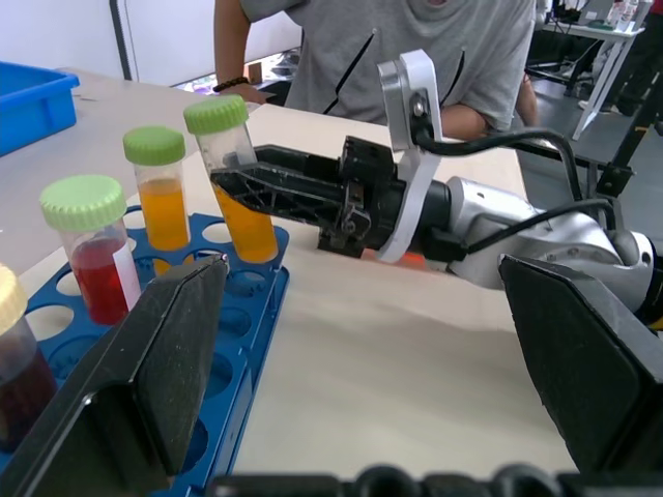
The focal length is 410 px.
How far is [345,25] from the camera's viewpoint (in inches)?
29.85

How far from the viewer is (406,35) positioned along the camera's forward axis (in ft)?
2.446

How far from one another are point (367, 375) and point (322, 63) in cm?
72.0

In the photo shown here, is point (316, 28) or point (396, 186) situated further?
point (316, 28)

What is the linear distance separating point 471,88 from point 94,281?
801 mm

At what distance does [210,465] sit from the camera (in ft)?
0.542

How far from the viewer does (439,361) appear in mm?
266

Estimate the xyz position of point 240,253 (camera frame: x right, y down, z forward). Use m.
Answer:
(-0.059, 0.002, 0.268)

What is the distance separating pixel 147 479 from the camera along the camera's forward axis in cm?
6.7

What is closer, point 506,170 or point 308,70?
point 506,170

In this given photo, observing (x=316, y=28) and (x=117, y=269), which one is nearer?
(x=117, y=269)

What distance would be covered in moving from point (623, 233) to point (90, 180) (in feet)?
0.966

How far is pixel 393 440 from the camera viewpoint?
220mm

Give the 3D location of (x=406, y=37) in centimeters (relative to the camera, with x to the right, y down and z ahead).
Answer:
(14.1, -39.2, 74.7)

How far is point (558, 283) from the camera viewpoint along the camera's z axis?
0.255 feet

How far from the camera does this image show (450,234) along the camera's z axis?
0.244 m

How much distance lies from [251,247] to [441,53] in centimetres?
66.7

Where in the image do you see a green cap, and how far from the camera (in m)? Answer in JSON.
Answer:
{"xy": [154, 147], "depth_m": 0.232}
